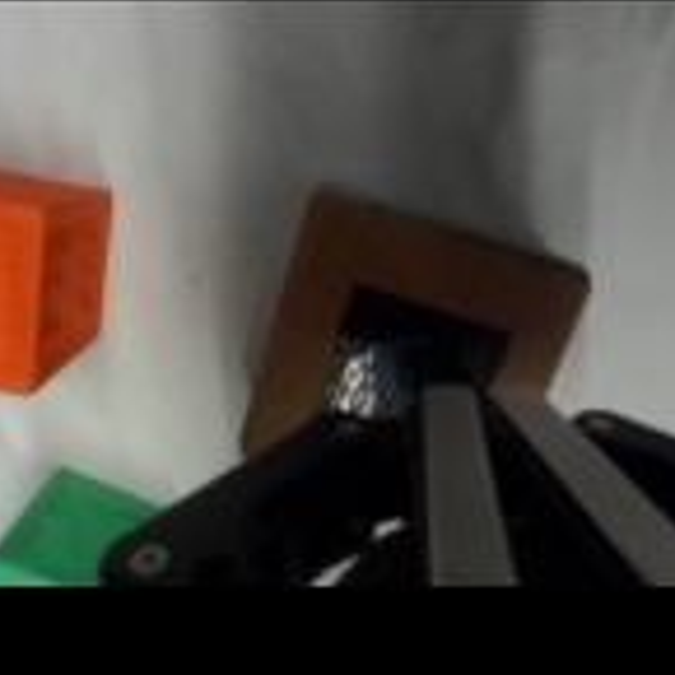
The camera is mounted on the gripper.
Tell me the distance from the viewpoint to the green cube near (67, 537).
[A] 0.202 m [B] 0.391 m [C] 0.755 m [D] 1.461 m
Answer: A
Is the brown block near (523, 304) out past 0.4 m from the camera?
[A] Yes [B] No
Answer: B
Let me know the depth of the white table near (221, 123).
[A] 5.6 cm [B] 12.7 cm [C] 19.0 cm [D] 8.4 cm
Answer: C
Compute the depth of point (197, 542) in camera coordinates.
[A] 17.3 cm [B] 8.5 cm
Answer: B
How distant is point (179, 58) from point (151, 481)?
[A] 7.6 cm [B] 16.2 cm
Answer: B
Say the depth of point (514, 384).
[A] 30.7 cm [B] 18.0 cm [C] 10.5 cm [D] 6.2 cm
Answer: B
